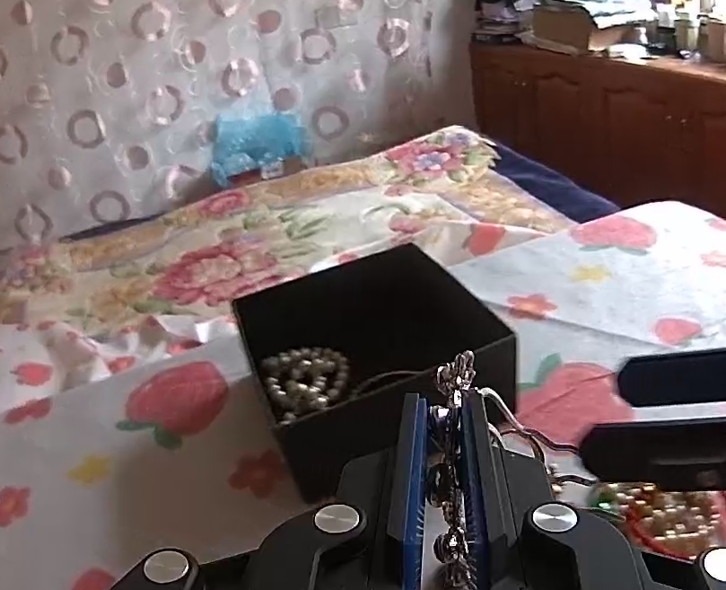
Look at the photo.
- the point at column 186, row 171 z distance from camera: 2.06 m.
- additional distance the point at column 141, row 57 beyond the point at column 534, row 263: 1.36 m.
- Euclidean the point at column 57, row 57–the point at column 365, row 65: 1.22 m.
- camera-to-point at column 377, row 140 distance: 2.24 m.
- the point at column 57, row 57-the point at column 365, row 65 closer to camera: The point at column 57, row 57.
